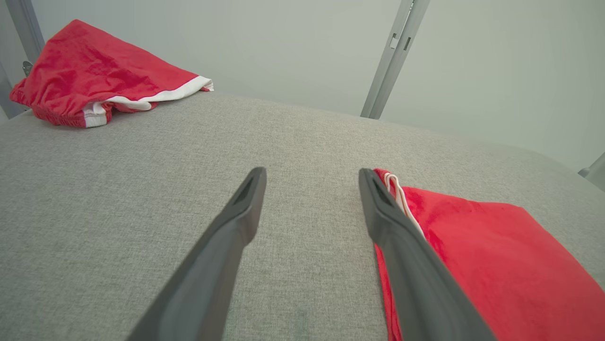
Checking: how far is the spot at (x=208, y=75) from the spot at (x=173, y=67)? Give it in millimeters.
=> I get 322 mm.
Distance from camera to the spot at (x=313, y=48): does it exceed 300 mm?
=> Yes
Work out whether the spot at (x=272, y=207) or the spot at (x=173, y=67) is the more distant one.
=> The spot at (x=173, y=67), by depth.
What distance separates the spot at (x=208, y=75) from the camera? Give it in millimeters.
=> It's roughly 691 mm from the lens.
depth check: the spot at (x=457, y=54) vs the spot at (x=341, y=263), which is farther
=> The spot at (x=457, y=54) is deeper.
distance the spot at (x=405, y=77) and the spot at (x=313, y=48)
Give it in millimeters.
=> Straight line: 304 mm.
